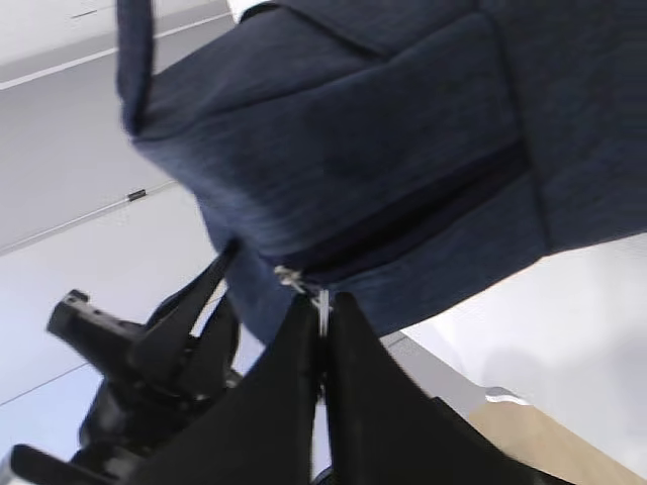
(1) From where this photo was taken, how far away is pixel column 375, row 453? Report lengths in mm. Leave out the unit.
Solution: 61
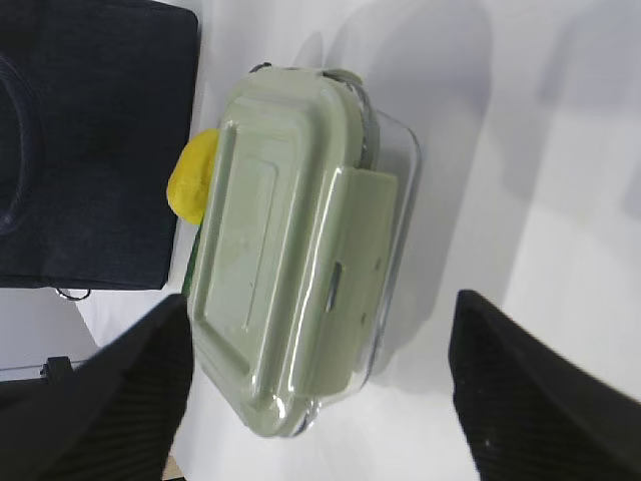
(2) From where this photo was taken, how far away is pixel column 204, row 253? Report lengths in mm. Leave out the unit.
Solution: 231
